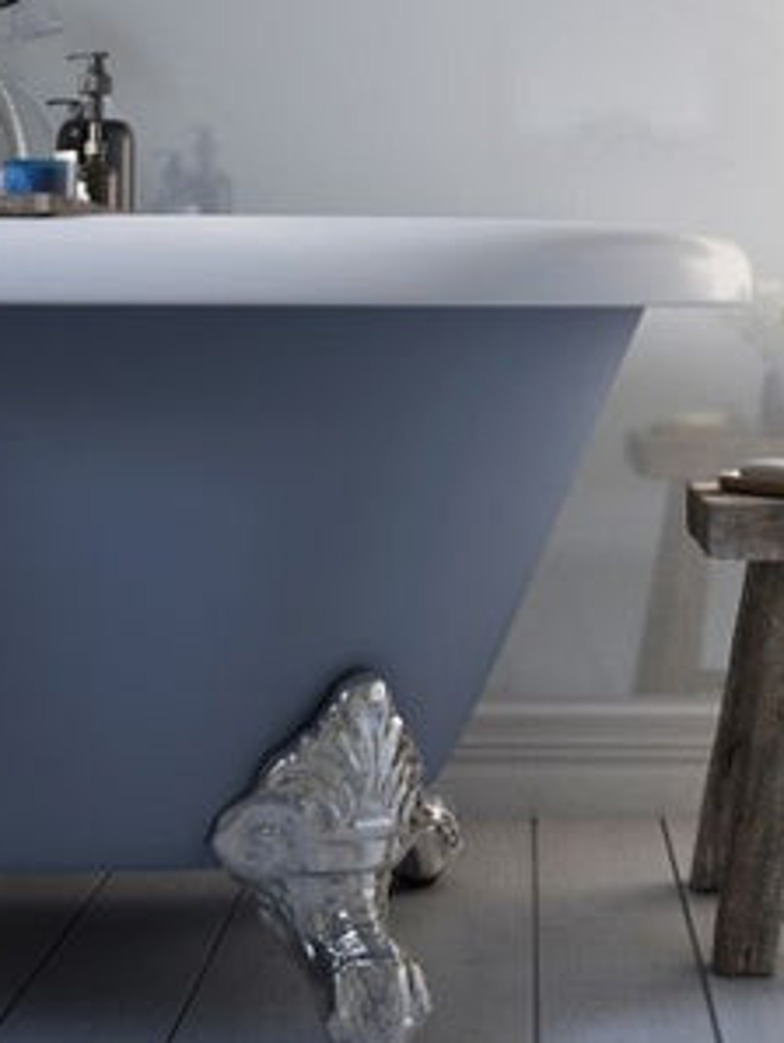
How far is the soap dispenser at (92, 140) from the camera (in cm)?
280.5
